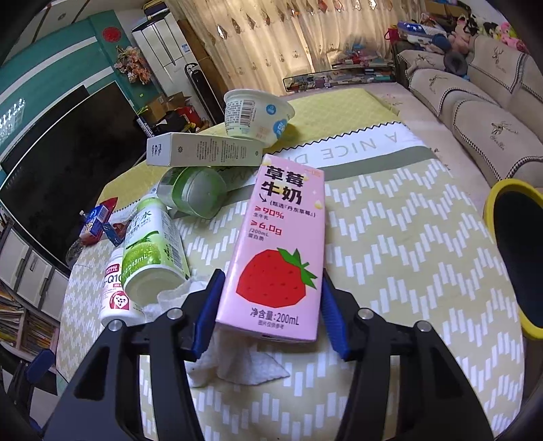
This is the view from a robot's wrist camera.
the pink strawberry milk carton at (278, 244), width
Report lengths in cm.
roughly 5.0 cm
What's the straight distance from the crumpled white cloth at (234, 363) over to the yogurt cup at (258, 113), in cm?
roughly 23.9 cm
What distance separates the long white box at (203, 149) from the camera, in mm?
roughly 185 mm
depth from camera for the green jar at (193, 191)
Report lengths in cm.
roughly 19.5 cm
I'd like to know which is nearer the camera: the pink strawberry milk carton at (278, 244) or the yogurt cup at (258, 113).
the pink strawberry milk carton
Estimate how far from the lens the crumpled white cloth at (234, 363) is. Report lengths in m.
roughly 0.115 m
